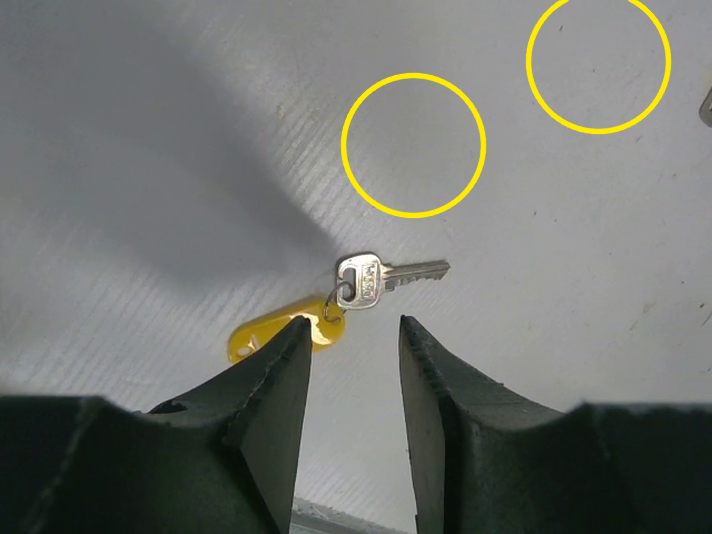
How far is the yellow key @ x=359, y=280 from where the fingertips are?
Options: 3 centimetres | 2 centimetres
3 centimetres
